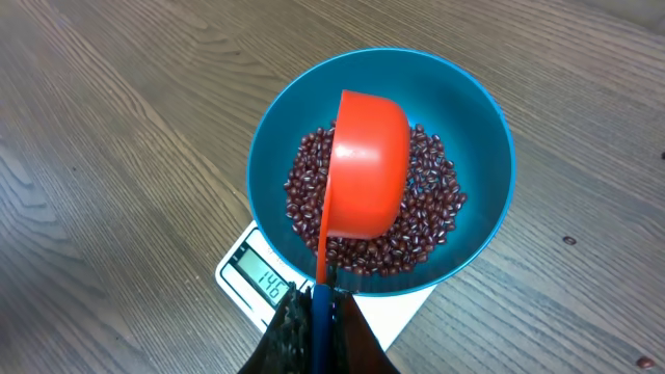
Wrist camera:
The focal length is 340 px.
The orange scoop at (369,167) to the blue bowl at (487,136), how far? Tell me briefly.
Close to 5.2 inches.
Along the viewing direction, how far away is the blue bowl at (487,136)? Tell me briefly.
I'd estimate 8.6 inches.
How far does the orange scoop at (369,167) lie from the point of view of this shot? Tell me briefly.
Looks like 4.8 inches.
Does the gap between the lens and the point at (517,15) exceed 7 inches?
yes
Can you estimate how far the beans at (431,223) is from the point at (611,267)? Tell me briefly.
Looks like 5.8 inches.
